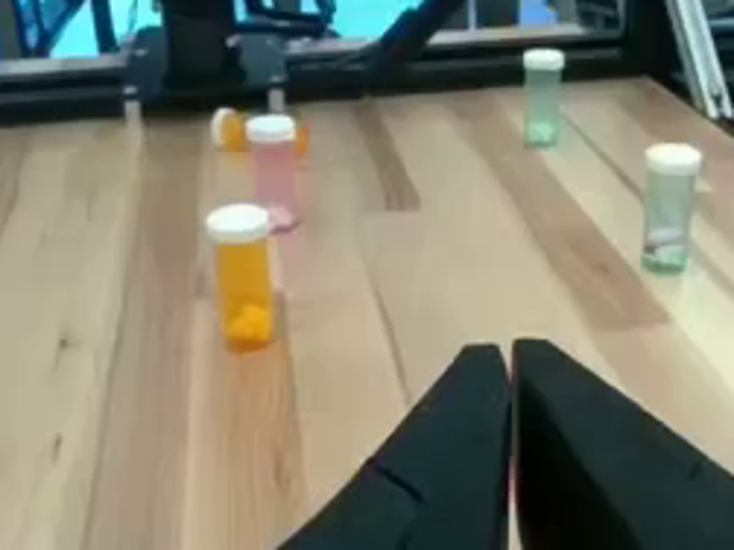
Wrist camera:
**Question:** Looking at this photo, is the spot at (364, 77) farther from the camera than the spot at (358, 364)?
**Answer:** yep

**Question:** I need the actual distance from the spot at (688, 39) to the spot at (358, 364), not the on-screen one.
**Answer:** about 44.6 cm

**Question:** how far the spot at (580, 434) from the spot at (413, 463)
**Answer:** about 1.5 cm

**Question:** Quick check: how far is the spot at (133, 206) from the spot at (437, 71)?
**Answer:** about 29.7 cm

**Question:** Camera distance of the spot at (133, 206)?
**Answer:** about 58.2 cm

